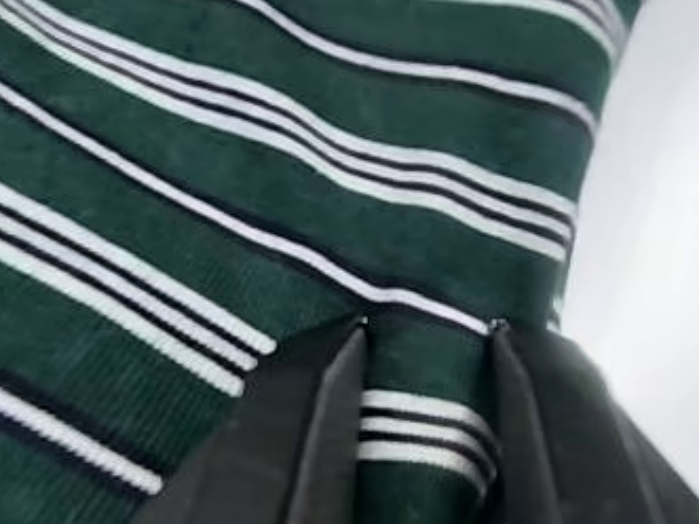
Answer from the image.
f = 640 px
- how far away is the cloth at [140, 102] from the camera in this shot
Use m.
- I'd say 0.114 m.
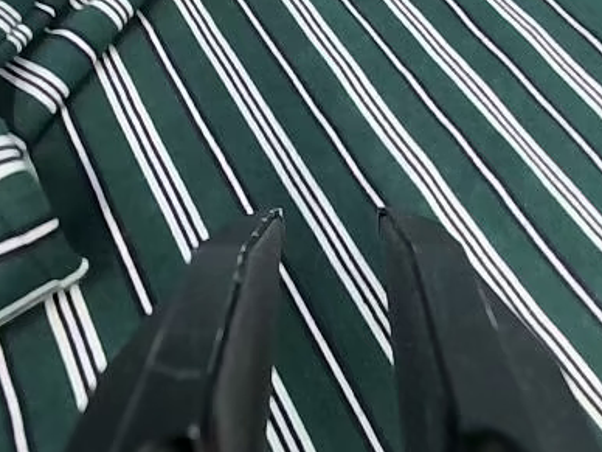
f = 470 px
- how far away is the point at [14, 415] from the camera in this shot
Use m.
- I'd say 0.130 m.
